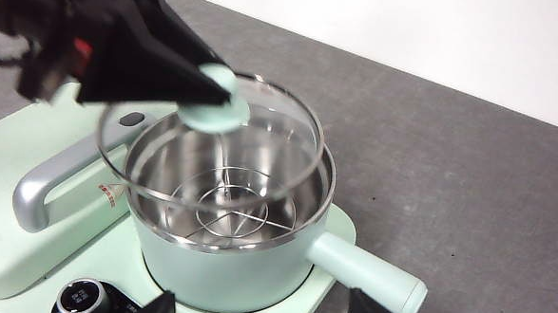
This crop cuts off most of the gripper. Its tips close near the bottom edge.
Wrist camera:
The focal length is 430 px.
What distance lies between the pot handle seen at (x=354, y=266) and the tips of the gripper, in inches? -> 7.1 inches
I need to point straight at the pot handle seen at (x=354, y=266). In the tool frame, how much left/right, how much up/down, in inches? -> right: 2.5 inches, then down: 3.0 inches
